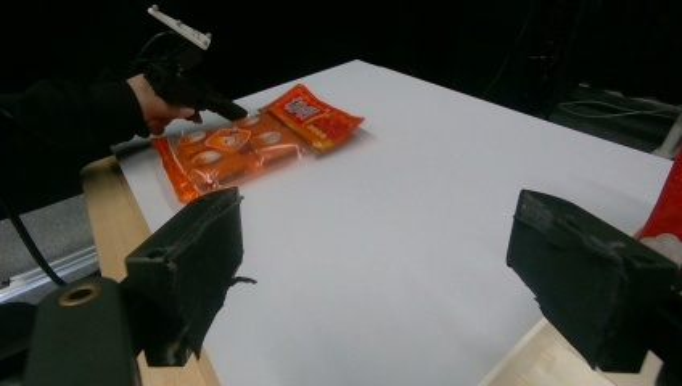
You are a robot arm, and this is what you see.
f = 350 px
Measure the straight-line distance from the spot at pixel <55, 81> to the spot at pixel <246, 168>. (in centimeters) 24.9
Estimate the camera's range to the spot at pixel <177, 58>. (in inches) 17.3
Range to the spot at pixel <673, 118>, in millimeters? 1670
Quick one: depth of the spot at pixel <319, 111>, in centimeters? 51.3
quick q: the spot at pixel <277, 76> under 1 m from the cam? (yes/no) No
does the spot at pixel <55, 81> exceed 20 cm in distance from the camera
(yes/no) Yes
